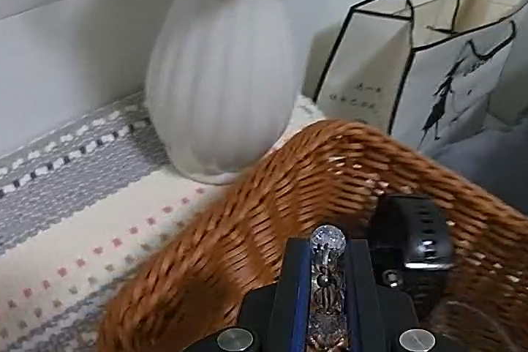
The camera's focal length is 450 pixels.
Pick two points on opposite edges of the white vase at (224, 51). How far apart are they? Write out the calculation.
Actual size ~ 7.9 cm
Endpoints: (154, 46), (296, 57)
Apparent size = sqrt((296 - 154)**2 + (57 - 46)**2) = 142 px
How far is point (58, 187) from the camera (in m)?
0.25
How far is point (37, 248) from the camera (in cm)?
21.8
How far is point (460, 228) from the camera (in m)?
0.24
